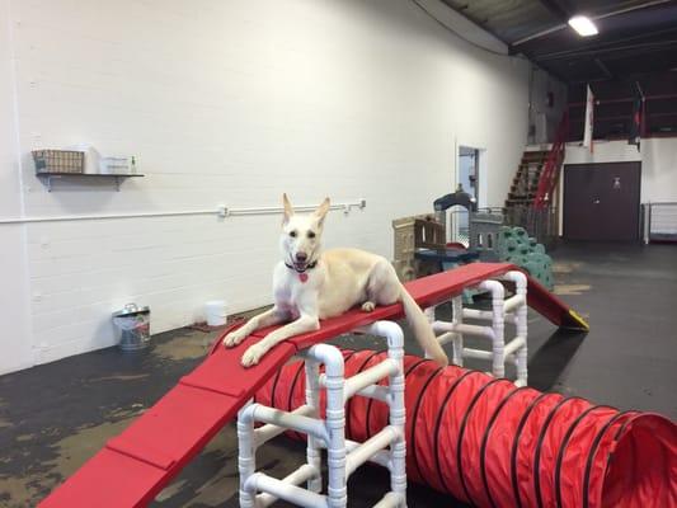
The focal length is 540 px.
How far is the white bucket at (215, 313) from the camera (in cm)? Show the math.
Edges: (215, 300), (215, 326)
Real size ≈ 26.8 cm
Size in the image = 326 - 300 = 26 px
Distance = focal length * real size / size in the image = 540 * 26.8 / 26 = 556.6 cm
